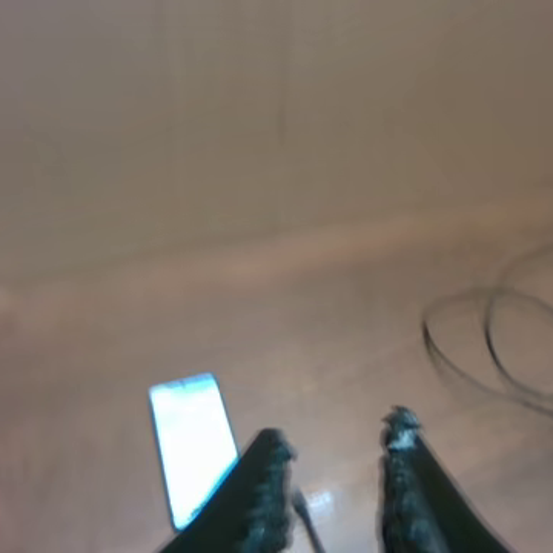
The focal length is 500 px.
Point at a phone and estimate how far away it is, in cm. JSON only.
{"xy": [197, 443], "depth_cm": 50.7}
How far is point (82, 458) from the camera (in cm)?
48.7
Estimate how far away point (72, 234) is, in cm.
62.8
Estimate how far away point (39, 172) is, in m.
0.560
